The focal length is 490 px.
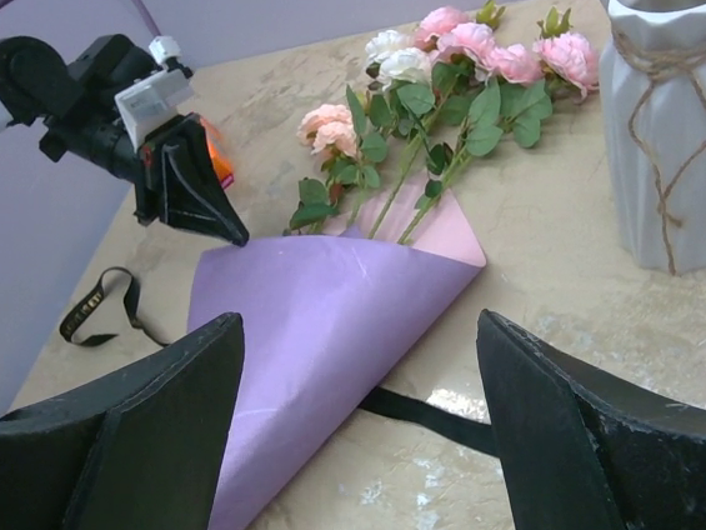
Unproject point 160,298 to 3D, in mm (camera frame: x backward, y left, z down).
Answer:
(-678, 263, 45)

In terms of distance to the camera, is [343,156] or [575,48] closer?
[575,48]

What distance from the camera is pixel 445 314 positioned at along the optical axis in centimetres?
45.7

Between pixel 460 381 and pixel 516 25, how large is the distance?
43.0cm

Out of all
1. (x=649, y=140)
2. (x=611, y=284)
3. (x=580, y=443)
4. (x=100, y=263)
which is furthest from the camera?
(x=100, y=263)

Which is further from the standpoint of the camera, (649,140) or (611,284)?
(611,284)

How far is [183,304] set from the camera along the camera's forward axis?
648 mm

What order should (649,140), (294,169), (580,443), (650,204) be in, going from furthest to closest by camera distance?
(294,169) > (650,204) > (649,140) > (580,443)

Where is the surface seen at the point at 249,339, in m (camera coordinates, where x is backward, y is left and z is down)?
(-0.460, 0.096, 0.069)

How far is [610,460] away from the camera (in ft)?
0.225

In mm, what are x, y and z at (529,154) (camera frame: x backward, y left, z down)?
(-491, -178, -112)

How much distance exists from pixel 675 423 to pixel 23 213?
2.894 feet

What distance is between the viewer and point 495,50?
49.3 centimetres

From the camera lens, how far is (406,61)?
0.555 meters

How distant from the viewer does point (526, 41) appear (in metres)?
0.558

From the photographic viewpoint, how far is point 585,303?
39.9cm

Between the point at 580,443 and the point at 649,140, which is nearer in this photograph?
the point at 580,443

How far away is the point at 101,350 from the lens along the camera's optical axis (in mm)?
690

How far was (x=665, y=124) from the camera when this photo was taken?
0.244 metres

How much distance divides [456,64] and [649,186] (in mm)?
301

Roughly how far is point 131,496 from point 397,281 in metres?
0.356

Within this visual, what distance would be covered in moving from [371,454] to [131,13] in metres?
0.862

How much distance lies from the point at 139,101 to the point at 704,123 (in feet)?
1.260
